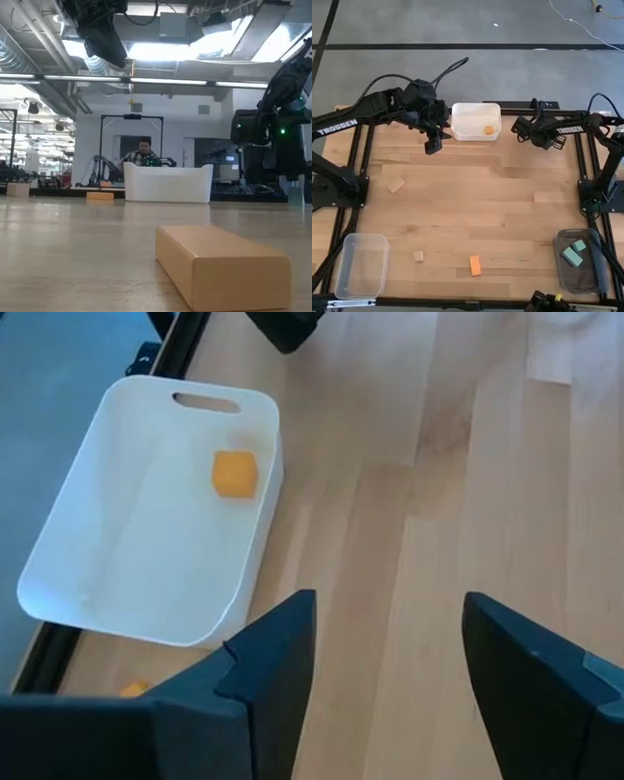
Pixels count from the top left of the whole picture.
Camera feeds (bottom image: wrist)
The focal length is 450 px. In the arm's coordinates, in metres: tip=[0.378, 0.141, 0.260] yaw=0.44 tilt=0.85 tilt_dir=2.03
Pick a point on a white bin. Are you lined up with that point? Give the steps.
White bin: pixel (151, 516)
Going straight down, the gripper lands at: (373, 728)
Gap right in the image ≈ -0.195 m
Gap up in the image ≈ 0.173 m
Image right, in the arm's axes = (cos(yaw), sin(yaw)) = (cos(0.44), sin(0.44)) = (0.905, 0.426)
Image up, in the arm's axes = (-sin(yaw), cos(yaw)) = (-0.426, 0.905)
Move = gap right × image right + gap up × image up = -0.195 × (0.905, 0.426) + 0.173 × (-0.426, 0.905) = (-0.250, 0.073) m
New position = tip + move = (0.378, 0.141) + (-0.250, 0.073) = (0.128, 0.214) m
Distance to move = √((-0.250)² + 0.073²) = 0.260 m
Lined up (within 0.02 m)? 0.260 ≥ 0.02, so no
